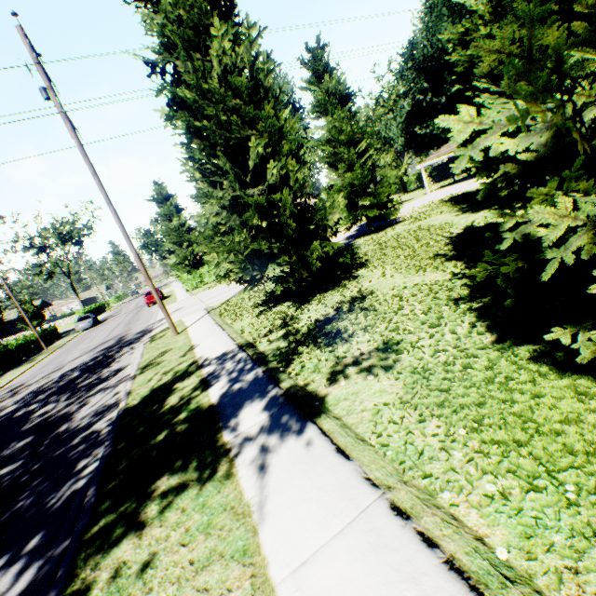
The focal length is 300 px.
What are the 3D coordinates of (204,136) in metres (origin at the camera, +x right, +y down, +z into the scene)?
(-2.69, -4.65, 8.57)

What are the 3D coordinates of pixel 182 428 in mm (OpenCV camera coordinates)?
(-2029, 2309, 5258)

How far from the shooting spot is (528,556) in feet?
6.82

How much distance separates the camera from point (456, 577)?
2.04m

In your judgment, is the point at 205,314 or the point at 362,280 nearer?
the point at 362,280

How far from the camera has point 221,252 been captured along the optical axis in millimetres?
9422

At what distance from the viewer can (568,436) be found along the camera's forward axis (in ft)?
8.98

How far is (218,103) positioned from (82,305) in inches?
2602

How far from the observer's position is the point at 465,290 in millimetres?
6602

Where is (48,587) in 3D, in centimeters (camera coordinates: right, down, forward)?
(-278, 323, 333)

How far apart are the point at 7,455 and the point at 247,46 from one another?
1228 cm

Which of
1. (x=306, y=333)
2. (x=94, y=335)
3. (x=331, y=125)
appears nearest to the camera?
(x=306, y=333)

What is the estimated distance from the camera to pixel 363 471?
309 centimetres

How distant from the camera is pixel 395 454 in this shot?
10.7 feet

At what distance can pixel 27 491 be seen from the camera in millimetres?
5438

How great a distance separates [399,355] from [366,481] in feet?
8.30

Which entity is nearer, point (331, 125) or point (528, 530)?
point (528, 530)

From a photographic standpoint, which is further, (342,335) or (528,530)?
(342,335)

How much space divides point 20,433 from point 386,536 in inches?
427

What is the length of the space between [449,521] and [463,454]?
0.72 meters

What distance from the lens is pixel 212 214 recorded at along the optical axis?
912 cm

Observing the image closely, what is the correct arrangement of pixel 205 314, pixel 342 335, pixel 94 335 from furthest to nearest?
1. pixel 94 335
2. pixel 205 314
3. pixel 342 335

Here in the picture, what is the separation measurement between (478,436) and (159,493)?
3.93m
